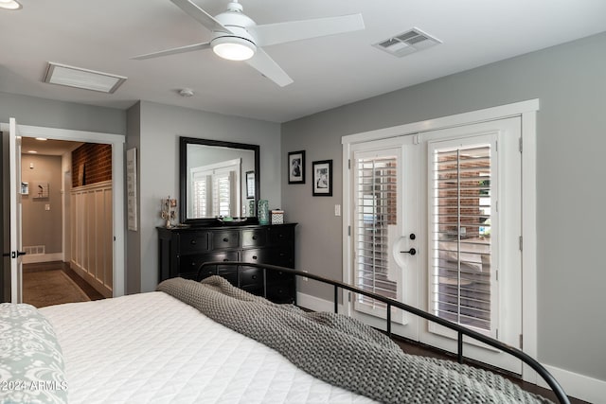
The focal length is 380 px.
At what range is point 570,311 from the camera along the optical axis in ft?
8.53

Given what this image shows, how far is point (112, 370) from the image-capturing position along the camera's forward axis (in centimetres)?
134

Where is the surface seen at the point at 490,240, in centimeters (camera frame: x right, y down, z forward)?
(147, 30, 297)

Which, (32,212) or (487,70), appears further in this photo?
(32,212)

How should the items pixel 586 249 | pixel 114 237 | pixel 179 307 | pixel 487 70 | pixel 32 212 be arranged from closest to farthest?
pixel 179 307 < pixel 586 249 < pixel 487 70 < pixel 114 237 < pixel 32 212

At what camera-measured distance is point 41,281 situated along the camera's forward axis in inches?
243

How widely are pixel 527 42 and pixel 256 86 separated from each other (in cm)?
219

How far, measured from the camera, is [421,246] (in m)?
3.51

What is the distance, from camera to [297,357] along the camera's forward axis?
55.5 inches

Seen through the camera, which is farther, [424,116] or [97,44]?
[424,116]

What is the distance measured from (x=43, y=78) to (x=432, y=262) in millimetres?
3730

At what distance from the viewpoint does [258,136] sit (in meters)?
4.94

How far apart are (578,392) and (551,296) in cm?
63

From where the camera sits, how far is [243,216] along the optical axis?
4.72 meters

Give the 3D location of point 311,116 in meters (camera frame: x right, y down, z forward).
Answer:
(0.11, -1.05, 4.66)

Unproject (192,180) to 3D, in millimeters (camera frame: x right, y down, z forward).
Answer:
(-1253, -247, 4309)

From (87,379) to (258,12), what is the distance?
1.96 metres

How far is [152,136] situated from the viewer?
158 inches

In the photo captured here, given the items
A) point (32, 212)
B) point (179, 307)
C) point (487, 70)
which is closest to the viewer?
point (179, 307)

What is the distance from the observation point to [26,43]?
8.42ft

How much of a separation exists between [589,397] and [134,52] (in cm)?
391

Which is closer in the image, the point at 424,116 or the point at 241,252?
the point at 424,116

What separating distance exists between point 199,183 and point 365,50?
2.48 m
